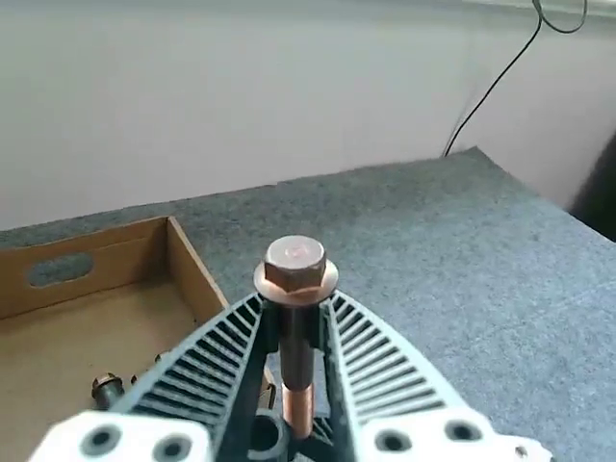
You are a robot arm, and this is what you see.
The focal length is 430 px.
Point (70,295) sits 35 centimeters from the camera.
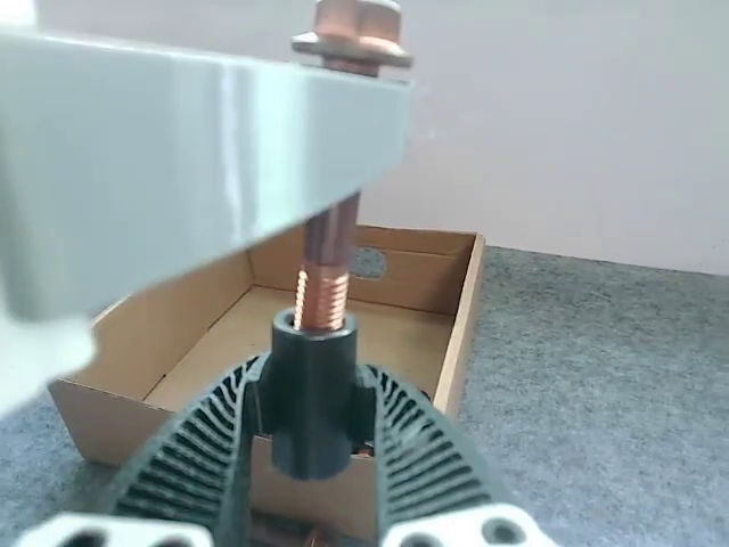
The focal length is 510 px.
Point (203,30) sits 44 centimeters from the camera.
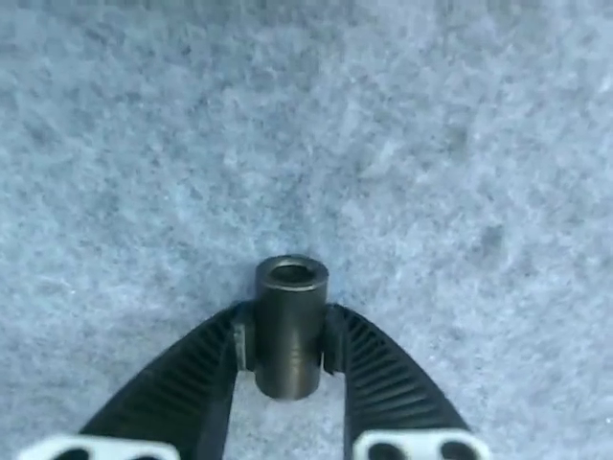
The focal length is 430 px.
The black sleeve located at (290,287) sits 11 centimeters from the camera.
